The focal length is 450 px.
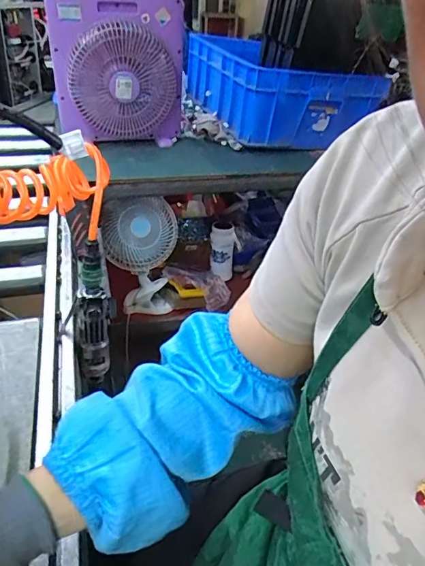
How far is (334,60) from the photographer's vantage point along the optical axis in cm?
112.1

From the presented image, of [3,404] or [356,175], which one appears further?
[3,404]

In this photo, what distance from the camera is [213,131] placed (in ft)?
4.021

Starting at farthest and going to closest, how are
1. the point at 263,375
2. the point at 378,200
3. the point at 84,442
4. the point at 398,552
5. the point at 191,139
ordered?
the point at 191,139
the point at 263,375
the point at 84,442
the point at 378,200
the point at 398,552

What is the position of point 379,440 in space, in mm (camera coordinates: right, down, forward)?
(85, 81, 232)

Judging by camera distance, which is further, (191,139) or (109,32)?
(191,139)

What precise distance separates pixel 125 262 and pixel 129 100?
0.402 meters

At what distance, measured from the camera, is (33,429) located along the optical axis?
18.77 inches

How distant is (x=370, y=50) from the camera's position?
3.711 feet

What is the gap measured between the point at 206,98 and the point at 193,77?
11.6cm

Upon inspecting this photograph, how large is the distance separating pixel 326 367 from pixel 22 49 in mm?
1621

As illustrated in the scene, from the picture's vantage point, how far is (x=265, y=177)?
1103 millimetres

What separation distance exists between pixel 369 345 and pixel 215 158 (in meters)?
1.014

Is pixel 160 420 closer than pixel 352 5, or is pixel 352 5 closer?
pixel 160 420

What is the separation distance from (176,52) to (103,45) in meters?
0.187

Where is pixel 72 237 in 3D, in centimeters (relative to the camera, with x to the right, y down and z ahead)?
(-24.9, -8.1, 80.9)

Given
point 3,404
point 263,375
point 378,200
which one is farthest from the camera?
point 3,404

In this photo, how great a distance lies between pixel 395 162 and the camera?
24.9cm

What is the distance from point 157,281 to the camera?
124.4 centimetres

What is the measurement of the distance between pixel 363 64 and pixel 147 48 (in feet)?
1.773

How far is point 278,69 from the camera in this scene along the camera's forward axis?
42.53 inches

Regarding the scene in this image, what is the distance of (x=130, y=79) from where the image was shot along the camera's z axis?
1.080m

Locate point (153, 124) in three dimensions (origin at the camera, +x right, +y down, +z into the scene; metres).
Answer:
(-0.153, -0.412, 1.176)
